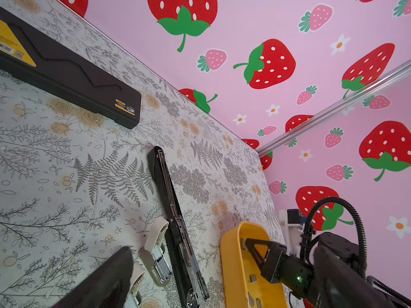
* **closer_to_gripper the white staplers at (156, 252) or the tray at (231, 263):** white staplers
